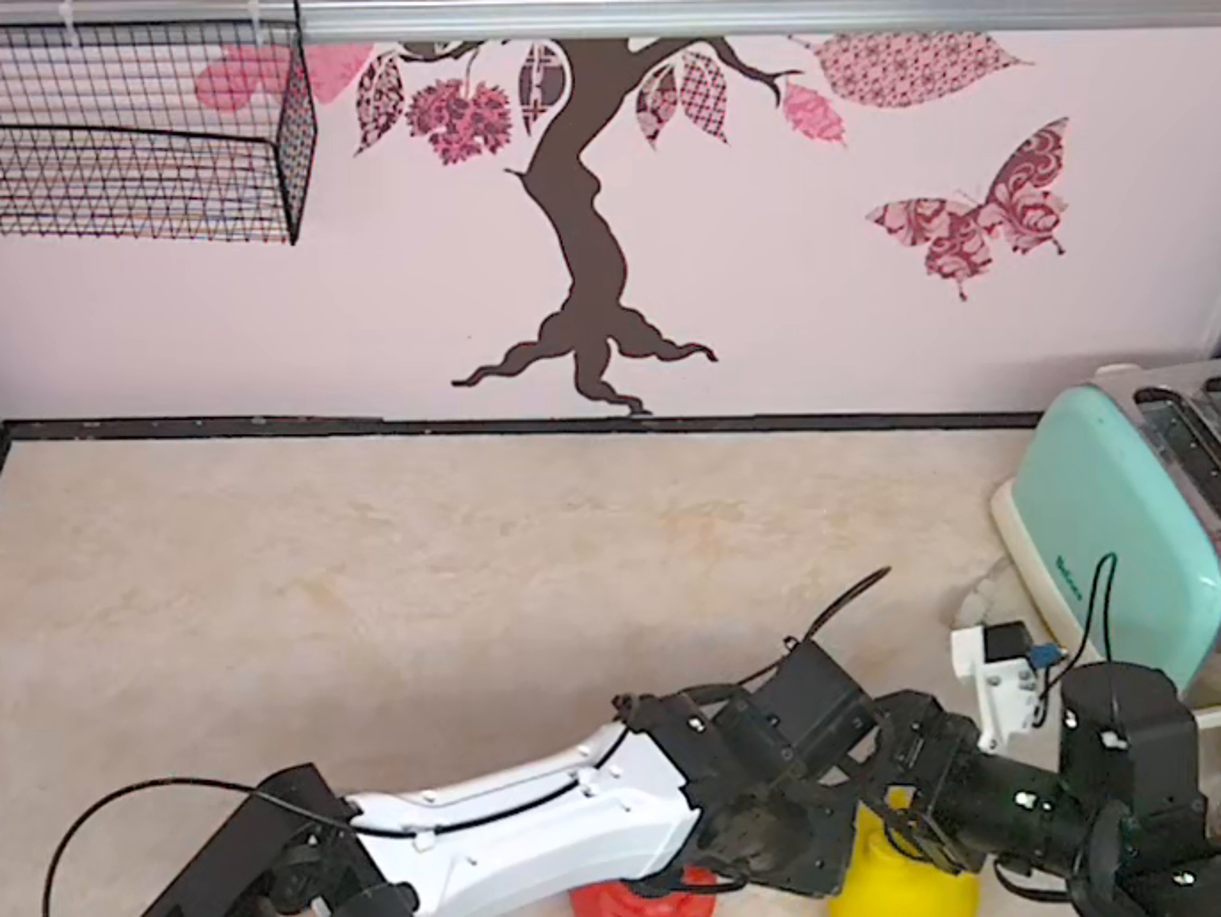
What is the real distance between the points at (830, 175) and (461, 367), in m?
0.39
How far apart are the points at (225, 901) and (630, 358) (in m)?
0.81
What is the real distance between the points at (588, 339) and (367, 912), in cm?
81.2
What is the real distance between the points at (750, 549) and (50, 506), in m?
0.64
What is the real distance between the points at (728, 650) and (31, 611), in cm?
59.4
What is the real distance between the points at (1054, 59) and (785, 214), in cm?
24.0
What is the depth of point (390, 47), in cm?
98.9
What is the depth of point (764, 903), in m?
0.93
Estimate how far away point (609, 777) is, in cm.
60.3
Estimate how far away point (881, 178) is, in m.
1.09
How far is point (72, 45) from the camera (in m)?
0.94
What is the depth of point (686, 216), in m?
1.13
